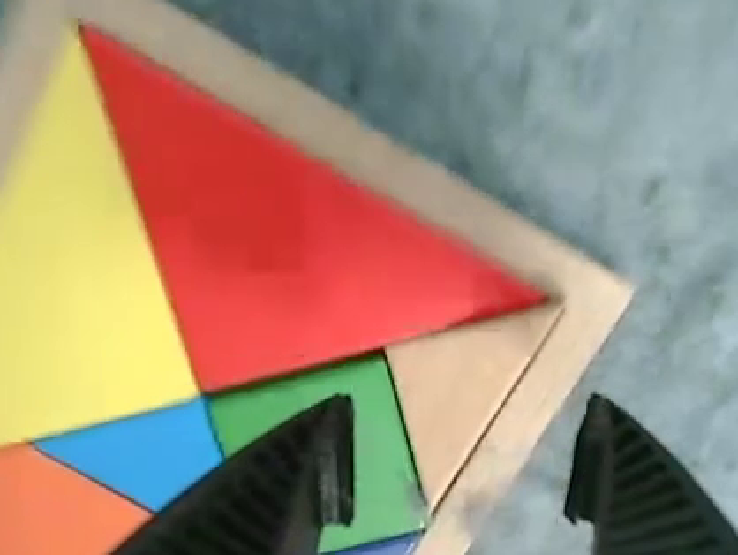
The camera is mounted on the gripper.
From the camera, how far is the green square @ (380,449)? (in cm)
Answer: About 15.5 cm from the camera.
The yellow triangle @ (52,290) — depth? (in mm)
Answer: That's 152 mm.
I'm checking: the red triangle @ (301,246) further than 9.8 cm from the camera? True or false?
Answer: True
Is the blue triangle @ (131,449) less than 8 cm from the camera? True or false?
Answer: False
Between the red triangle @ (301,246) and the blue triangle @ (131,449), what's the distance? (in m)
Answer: About 0.052 m.
